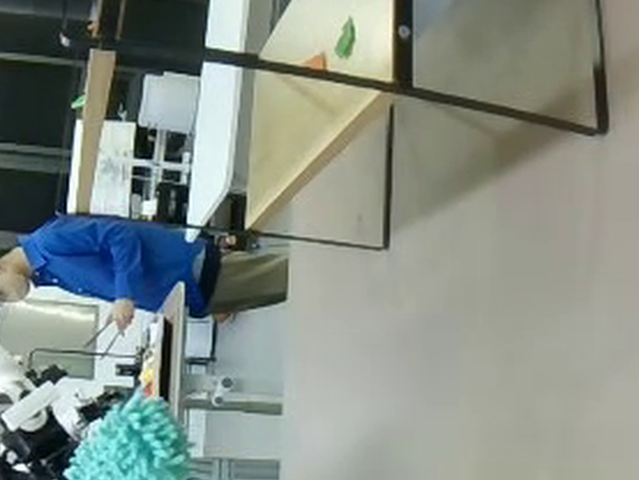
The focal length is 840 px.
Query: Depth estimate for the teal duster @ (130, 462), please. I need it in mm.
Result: 777
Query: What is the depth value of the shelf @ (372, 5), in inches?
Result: 21.9
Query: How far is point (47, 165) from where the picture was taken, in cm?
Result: 526.3
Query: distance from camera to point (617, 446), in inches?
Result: 19.3
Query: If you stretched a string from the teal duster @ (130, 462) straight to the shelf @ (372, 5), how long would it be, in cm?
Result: 49.0
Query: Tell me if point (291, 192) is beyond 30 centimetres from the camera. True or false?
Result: true
